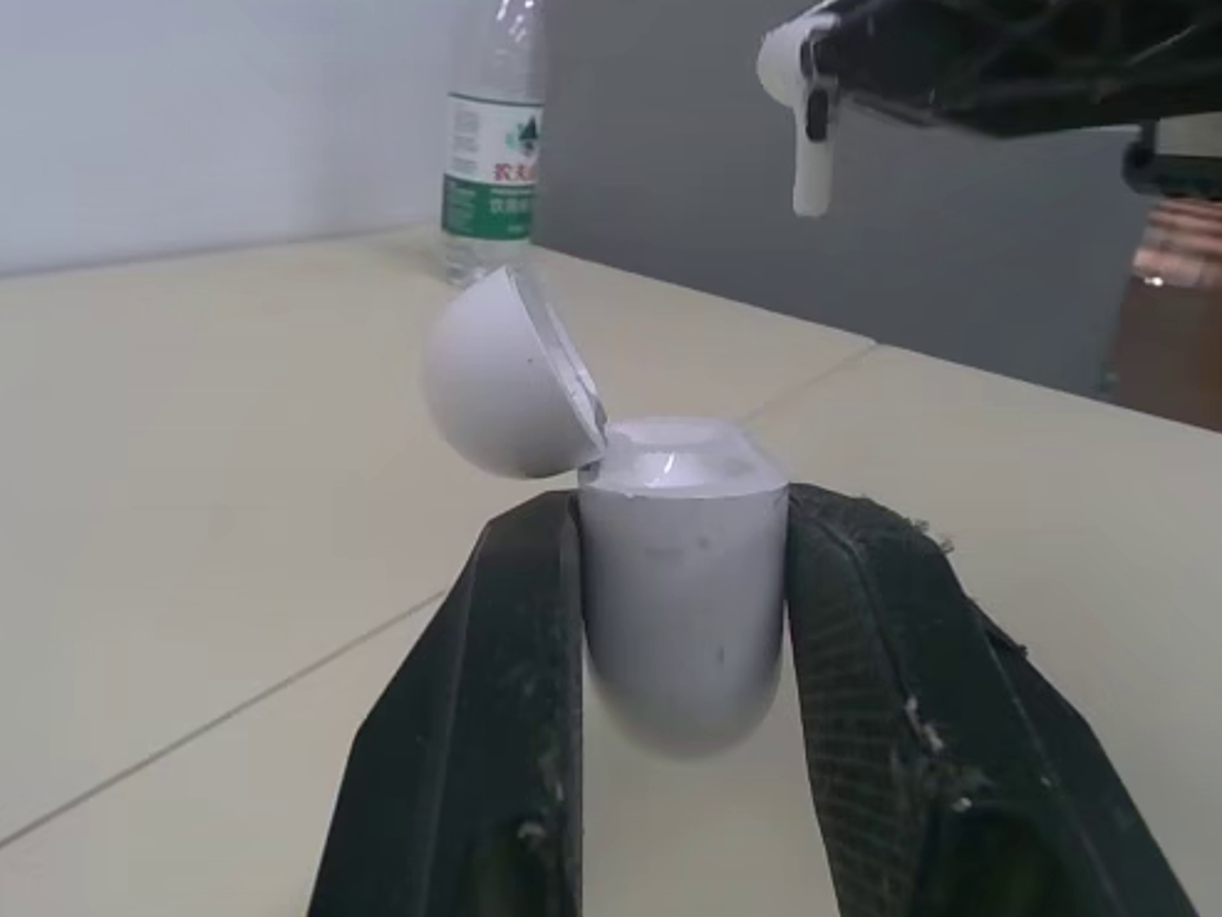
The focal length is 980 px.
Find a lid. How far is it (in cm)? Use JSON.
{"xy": [509, 385], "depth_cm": 8.9}
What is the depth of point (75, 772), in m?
0.226
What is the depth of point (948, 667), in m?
0.065
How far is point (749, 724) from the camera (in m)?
0.096
